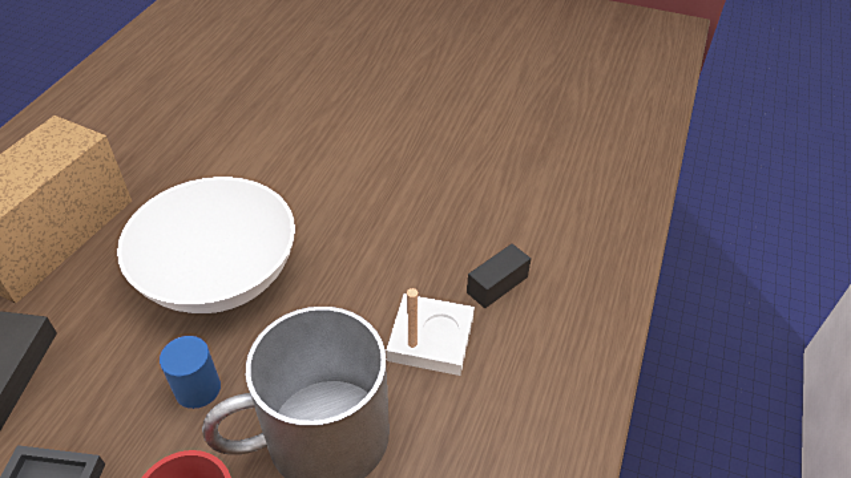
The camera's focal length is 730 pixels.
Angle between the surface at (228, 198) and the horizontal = 64 degrees
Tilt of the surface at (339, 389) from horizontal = 1 degree
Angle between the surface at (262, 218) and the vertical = 34 degrees
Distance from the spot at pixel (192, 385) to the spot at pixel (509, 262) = 0.27 m
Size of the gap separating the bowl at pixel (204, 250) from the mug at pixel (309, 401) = 0.07 m
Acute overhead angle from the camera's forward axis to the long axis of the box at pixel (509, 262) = 48 degrees
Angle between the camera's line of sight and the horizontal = 47 degrees
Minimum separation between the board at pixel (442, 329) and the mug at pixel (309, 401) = 0.03 m
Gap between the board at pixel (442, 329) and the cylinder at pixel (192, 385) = 0.13 m
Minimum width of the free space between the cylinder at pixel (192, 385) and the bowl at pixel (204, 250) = 0.03 m
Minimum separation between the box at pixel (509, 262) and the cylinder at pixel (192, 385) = 0.22 m
